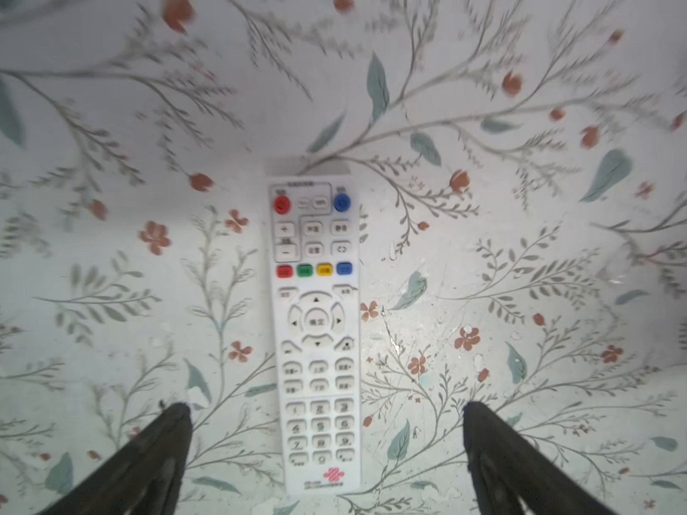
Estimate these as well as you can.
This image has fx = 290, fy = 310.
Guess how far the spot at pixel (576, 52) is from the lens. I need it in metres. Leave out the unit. 0.159
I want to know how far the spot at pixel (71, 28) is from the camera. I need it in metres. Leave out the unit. 0.130
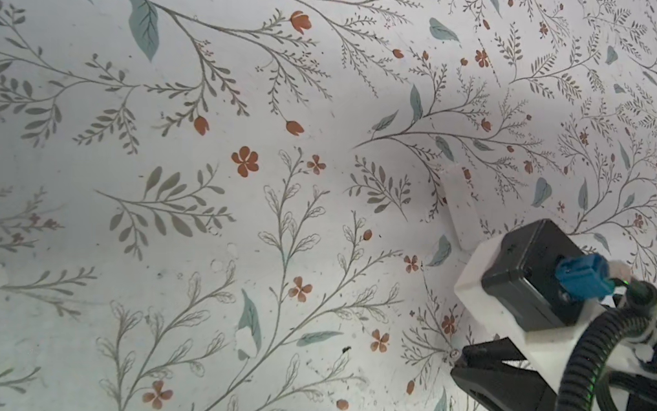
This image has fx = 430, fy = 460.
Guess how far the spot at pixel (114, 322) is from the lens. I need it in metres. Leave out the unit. 0.230
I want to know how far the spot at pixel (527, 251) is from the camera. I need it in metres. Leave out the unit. 0.160
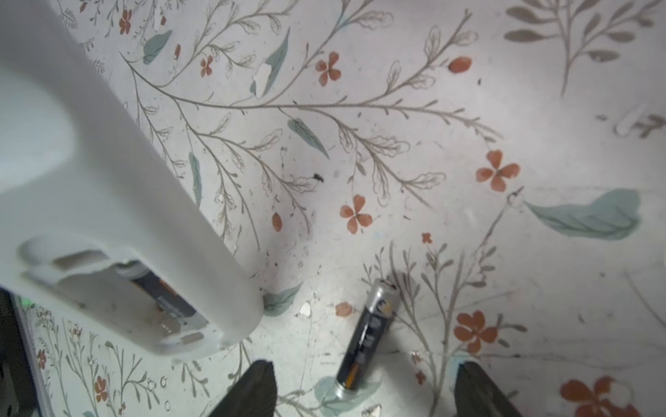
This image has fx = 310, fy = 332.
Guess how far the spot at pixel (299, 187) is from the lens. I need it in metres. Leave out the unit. 0.143
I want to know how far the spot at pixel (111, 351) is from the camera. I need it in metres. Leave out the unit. 0.217
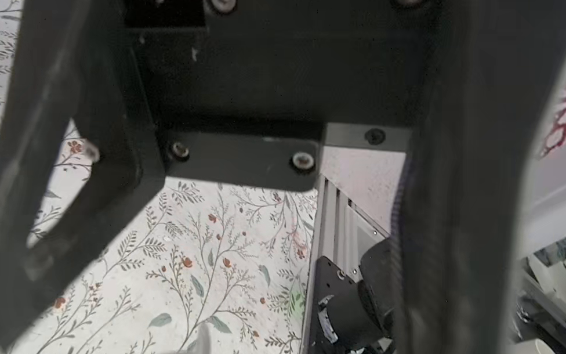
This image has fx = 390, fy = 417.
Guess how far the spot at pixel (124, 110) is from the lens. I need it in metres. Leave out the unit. 0.100
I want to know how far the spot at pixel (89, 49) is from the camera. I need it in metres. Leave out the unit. 0.083
